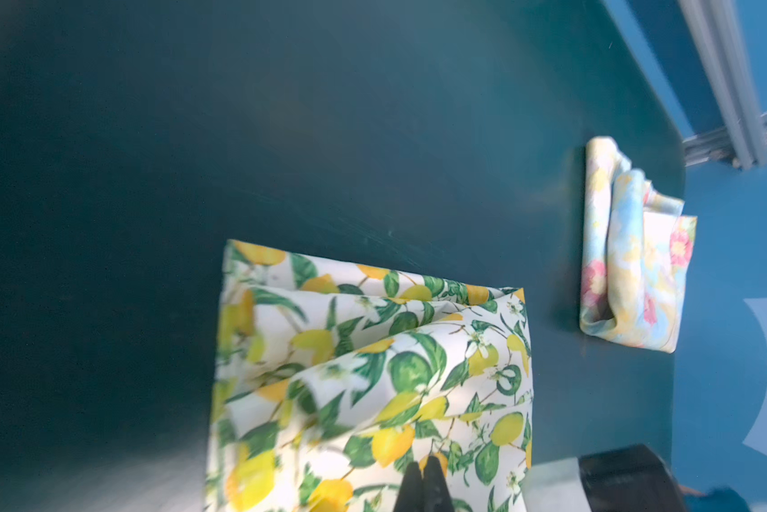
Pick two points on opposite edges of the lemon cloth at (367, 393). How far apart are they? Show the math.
Physical size: about 17.3 cm
Edges: (214, 390), (532, 398)
Apparent size = sqrt((532 - 214)^2 + (398 - 390)^2) = 318 px
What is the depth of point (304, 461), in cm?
12.5
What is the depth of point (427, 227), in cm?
18.5
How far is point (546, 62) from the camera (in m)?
0.262
